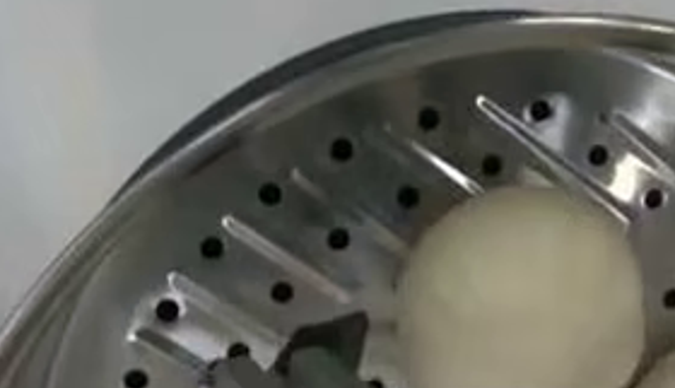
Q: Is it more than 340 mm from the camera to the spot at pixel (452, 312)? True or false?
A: False
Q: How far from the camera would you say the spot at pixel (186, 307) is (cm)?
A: It's roughly 25.3 cm from the lens.
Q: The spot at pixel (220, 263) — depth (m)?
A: That's 0.251 m.
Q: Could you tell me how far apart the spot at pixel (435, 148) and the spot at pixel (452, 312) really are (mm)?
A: roughly 50 mm
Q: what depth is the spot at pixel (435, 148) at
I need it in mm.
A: Somewhere near 247 mm.
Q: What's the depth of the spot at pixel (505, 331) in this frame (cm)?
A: Estimated at 23.9 cm.
